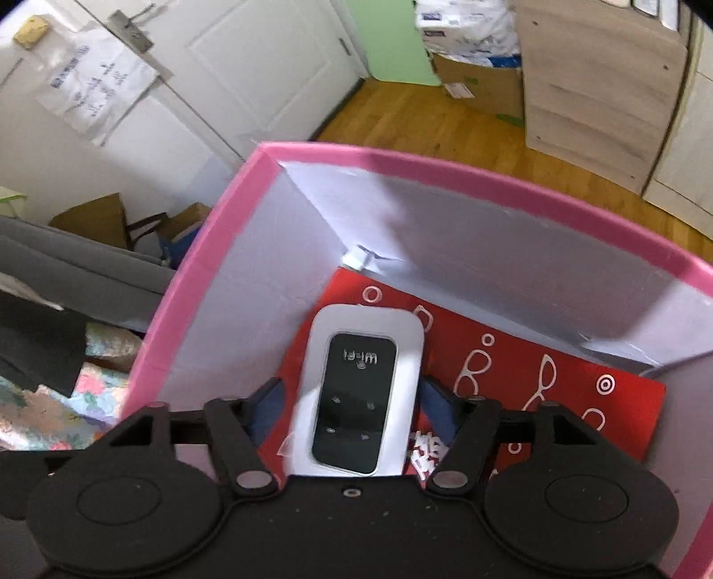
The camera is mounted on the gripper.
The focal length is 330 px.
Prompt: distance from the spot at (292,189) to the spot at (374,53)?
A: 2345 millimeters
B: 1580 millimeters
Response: B

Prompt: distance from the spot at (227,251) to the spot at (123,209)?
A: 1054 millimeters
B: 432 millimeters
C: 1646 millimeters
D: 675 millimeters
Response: A

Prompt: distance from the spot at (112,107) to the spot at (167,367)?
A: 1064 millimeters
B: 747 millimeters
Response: A

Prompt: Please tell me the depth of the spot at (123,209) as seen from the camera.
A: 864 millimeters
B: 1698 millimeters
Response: A

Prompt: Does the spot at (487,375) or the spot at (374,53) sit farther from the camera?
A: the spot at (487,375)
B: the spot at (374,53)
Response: B

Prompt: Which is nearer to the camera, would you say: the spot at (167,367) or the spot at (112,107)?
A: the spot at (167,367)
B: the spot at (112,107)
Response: A

